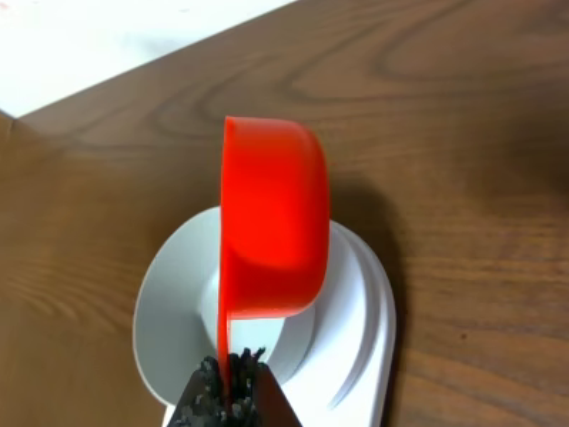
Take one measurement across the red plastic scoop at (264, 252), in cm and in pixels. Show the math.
True span ≈ 2.3 cm
Edge pixels: (221, 251), (326, 254)
Span in the image = sqrt((326 - 221)^2 + (254 - 251)^2) = 105 px
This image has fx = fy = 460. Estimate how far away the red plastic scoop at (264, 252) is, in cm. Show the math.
Depth = focal length * true span / span in the image = 460 * 2.3 / 105 = 10.1 cm
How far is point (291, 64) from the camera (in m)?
0.427
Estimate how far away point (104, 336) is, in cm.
46.6
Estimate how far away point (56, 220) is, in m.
0.645
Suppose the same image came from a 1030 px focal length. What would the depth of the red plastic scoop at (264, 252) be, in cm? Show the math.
Depth = focal length * true span / span in the image = 1030 * 2.3 / 105 = 22.6 cm
